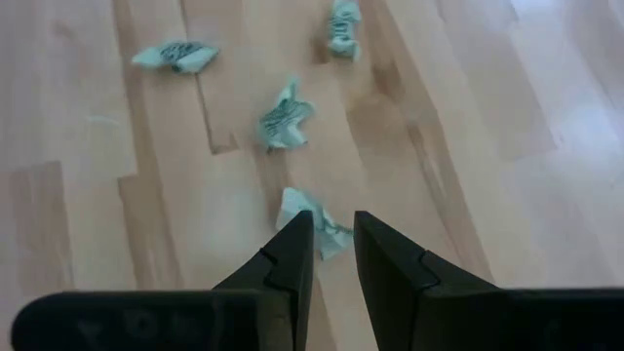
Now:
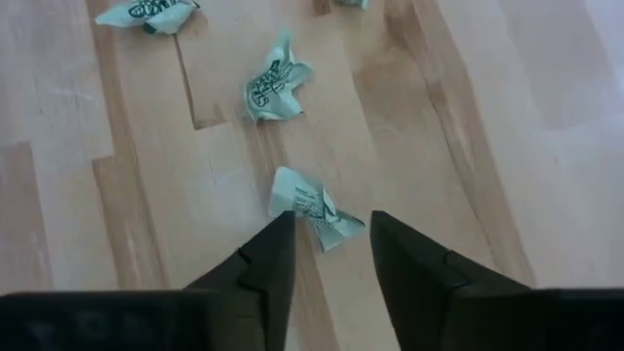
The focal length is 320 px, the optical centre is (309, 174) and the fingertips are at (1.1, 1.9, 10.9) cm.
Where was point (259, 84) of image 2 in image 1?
[271, 118]
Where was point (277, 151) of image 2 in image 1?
[283, 174]
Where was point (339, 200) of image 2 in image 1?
[336, 216]
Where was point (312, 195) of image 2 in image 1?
[313, 211]
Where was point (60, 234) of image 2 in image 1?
[84, 244]
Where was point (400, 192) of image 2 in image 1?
[386, 211]
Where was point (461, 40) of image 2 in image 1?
[432, 90]
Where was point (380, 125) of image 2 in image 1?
[369, 154]
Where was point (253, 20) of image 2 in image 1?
[264, 66]
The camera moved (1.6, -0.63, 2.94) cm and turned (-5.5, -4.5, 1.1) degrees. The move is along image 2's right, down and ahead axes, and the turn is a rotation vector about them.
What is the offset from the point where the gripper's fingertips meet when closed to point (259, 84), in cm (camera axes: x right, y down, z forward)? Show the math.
In image 1: (271, 118)
Lens distortion: small
Corrected for the turn = (271, 118) rotated by (5.5, 4.5, -1.1) degrees = (294, 87)
Parallax in x = 294 − 259 = 35 px
Pixels from centre = 294 − 309 = -15 px
Depth = (focal length × move right − pixels from centre × move ahead) ÷ parallax = (320 × 1.6 − (-15) × 2.94) ÷ 35 = (512 − (-44.1)) ÷ 35 = 556.1 ÷ 35 = 15.9 cm
Right of the camera = (x − centre x) × depth ÷ focal length = (259 − 309) × 15.9 ÷ 320 = -2.5 cm
Down from the camera = (y − centre y) × depth ÷ focal length = (84 − 174) × 15.9 ÷ 320 = -4.5 cm
From the fingertips = (right, down, depth) − fingertips = (-2.5, -4.5, 15.9) − (1.1, 1.9, 10.9) = (-3.6, -6.4, 5.0) cm
Is that point where the fingertips would close? no
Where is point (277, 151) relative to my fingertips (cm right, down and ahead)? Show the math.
In image 1: (283, 174)
Lens distortion: small
Corrected for the turn = (283, 174) rotated by (5.5, 4.5, -1.1) degrees = (308, 143)
Parallax in x = 308 − 277 = 31 px
Pixels from centre = 308 − 309 = -1 px
Depth = (focal length × move right − pixels from centre × move ahead) ÷ parallax = (320 × 1.6 − (-1) × 2.94) ÷ 31 = (512 − (-2.94)) ÷ 31 = 514.94 ÷ 31 = 16.6 cm
Right of the camera = (x − centre x) × depth ÷ focal length = (277 − 309) × 16.6 ÷ 320 = -1.7 cm
Down from the camera = (y − centre y) × depth ÷ focal length = (151 − 174) × 16.6 ÷ 320 = -1.2 cm
From the fingertips = (right, down, depth) − fingertips = (-1.7, -1.2, 16.6) − (1.1, 1.9, 10.9) = (-2.8, -3.1, 5.7) cm
Is that point where the fingertips would close? no
